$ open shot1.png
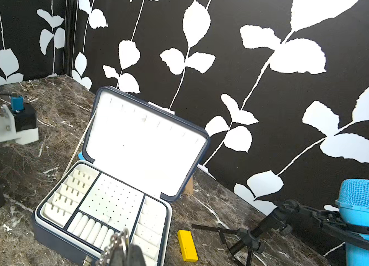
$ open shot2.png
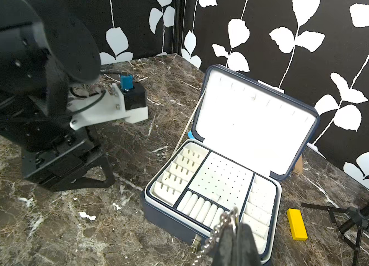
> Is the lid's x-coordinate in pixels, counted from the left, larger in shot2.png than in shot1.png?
yes
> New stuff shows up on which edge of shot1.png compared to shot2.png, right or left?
right
